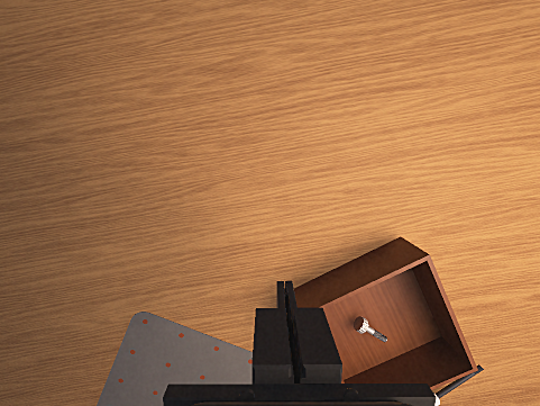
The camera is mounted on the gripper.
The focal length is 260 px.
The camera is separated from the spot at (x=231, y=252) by 9.6 inches.
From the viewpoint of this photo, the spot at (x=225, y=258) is 9.6 inches away.
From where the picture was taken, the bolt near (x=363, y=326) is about 9.7 inches away.
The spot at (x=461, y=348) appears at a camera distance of 9.0 inches.
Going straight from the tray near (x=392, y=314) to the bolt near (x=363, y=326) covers 1.5 inches.
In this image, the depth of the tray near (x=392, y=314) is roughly 10.2 inches.
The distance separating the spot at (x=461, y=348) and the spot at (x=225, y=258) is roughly 8.8 inches.
